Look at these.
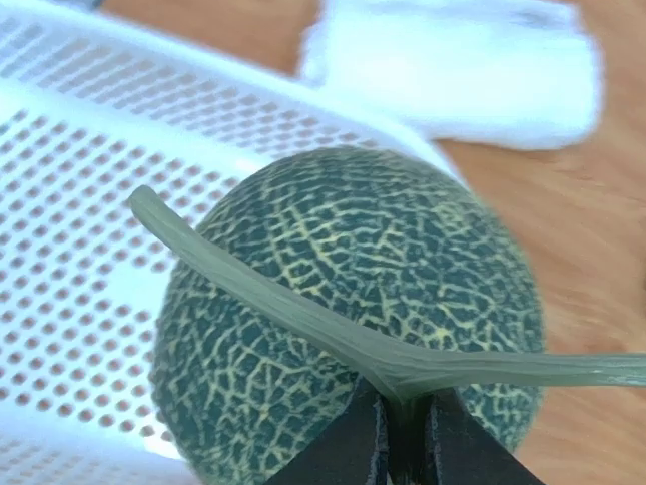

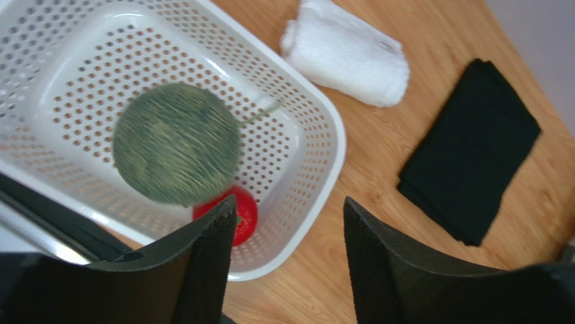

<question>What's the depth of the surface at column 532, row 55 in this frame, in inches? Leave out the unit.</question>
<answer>22.1</answer>
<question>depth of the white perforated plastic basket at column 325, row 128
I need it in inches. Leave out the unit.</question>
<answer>14.4</answer>
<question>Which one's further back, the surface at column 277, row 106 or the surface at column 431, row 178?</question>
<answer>surface at column 431, row 178</answer>
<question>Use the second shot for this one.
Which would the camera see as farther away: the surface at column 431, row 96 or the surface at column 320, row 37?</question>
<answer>surface at column 431, row 96</answer>
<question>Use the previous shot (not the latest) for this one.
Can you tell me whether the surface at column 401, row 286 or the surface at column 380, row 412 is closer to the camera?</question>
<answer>surface at column 380, row 412</answer>
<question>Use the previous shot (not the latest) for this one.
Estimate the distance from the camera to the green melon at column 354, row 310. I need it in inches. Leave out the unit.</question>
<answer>5.1</answer>
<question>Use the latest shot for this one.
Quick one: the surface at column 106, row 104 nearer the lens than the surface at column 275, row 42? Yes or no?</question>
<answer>Yes.</answer>
